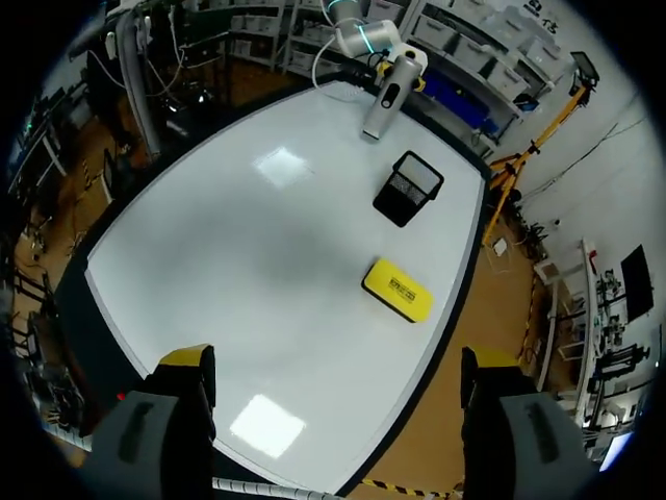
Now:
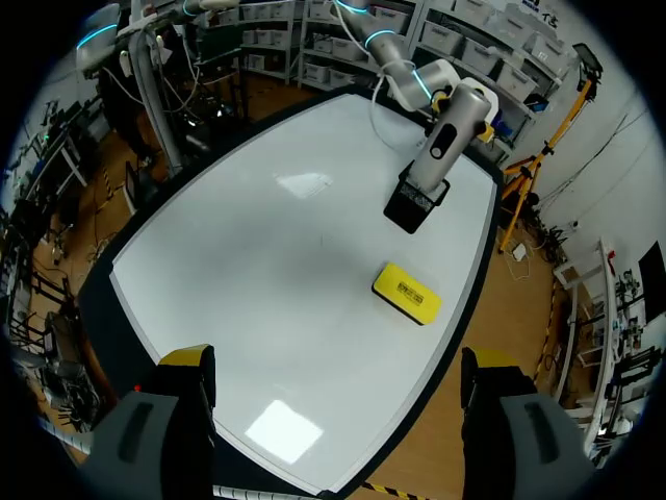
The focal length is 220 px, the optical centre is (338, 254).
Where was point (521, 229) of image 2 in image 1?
[502, 224]
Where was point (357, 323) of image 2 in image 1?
[346, 322]
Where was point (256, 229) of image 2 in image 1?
[236, 221]
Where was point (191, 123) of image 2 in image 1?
[173, 108]
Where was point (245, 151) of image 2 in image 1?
[226, 136]
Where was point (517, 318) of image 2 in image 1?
[498, 311]
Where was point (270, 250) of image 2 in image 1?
[251, 243]
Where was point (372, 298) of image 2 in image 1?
[362, 295]
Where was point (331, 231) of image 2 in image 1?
[317, 223]
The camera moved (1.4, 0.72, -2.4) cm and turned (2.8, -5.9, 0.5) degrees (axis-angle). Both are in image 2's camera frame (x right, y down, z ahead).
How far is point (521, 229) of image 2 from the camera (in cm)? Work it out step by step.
Match in image 1: (502, 224)
Lens distortion: too large to triangulate
Depth: about 162.4 cm
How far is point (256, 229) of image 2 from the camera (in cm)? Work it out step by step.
Match in image 1: (236, 221)
Lens distortion: too large to triangulate
Depth: about 35.3 cm
